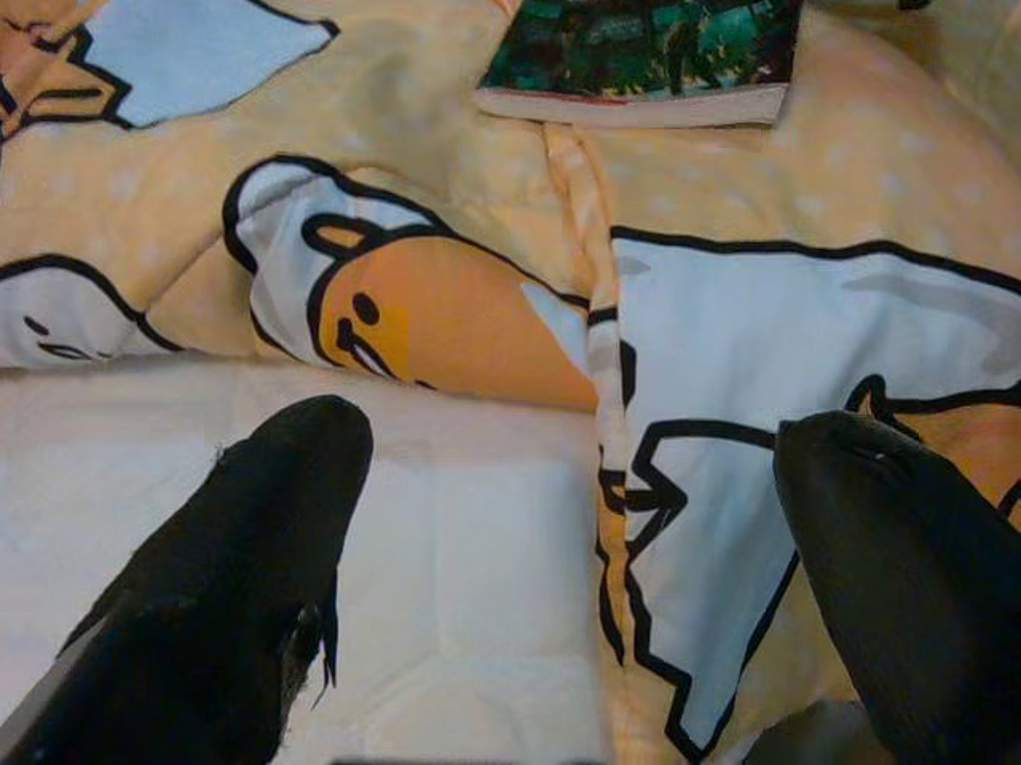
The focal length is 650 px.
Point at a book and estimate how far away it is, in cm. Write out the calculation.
Location: (646, 56)
Edge pixels: (490, 63), (792, 63)
Span in the image = 792 - 490 = 302 px
True span: about 13.8 cm
Depth = focal length * true span / span in the image = 650 * 13.8 / 302 = 29.7 cm
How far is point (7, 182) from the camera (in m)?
0.266
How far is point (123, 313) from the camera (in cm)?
25.6
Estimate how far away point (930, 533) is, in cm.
6.7
